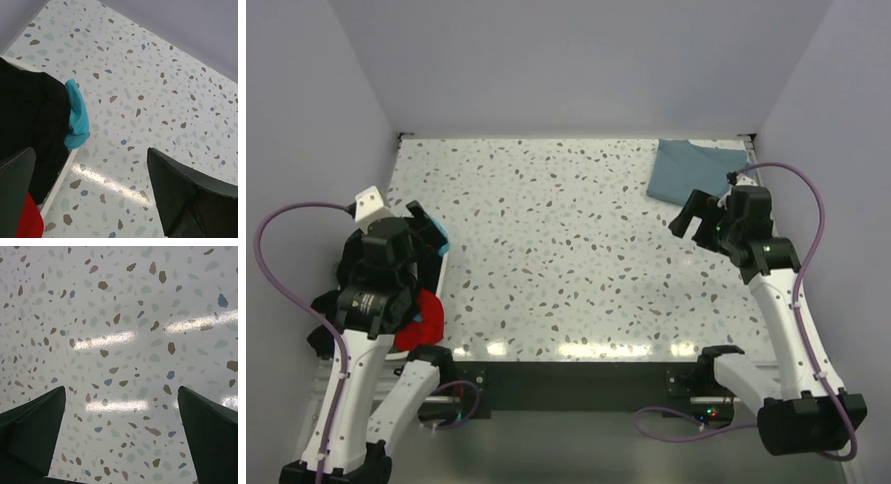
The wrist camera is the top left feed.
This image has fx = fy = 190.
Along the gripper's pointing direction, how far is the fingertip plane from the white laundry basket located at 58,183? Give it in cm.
4.8
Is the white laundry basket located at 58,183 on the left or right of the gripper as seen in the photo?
left
